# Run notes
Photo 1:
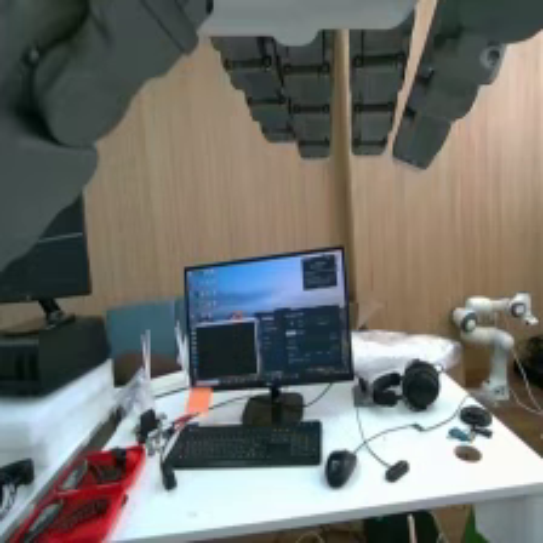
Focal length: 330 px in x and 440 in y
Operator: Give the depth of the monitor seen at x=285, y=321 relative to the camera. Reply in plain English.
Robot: The monitor seen at x=285, y=321 sits about 42.4in away.
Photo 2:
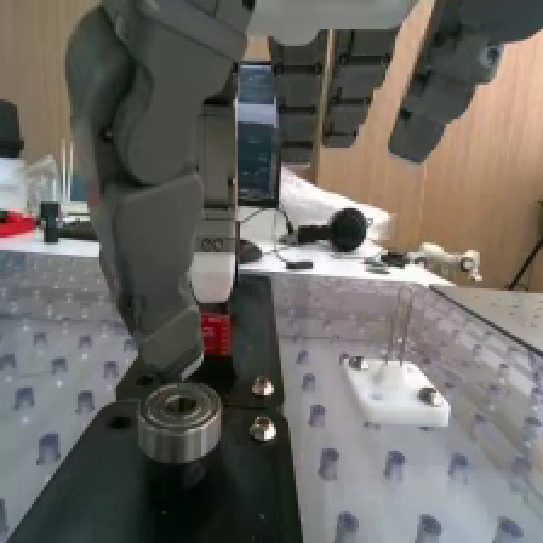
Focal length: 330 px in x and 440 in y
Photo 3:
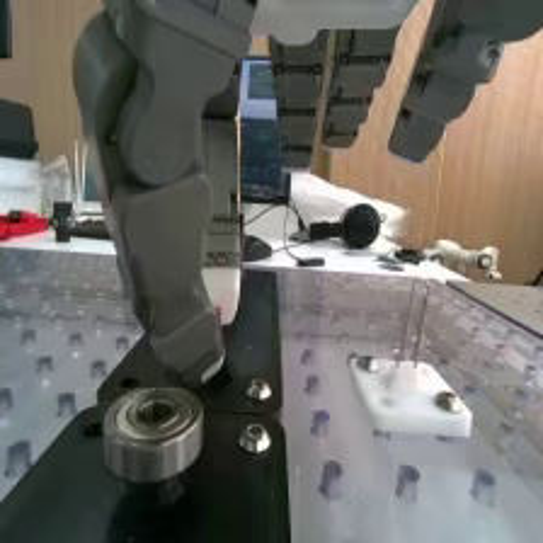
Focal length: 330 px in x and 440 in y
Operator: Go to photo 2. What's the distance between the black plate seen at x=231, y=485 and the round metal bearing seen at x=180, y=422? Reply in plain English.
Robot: About 0.8in apart.
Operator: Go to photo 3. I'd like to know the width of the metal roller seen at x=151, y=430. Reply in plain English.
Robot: That'd be about 0.9in.
